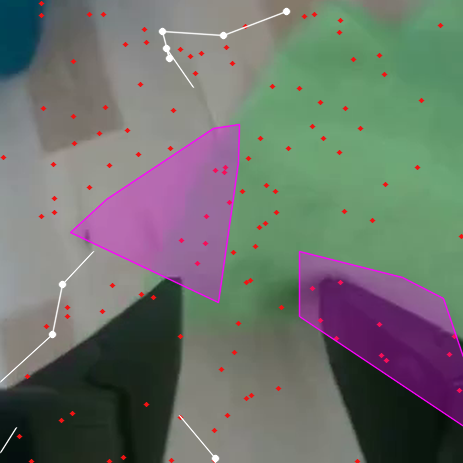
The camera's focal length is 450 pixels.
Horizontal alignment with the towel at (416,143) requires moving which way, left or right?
right
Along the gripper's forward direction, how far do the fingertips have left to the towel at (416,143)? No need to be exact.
8 cm
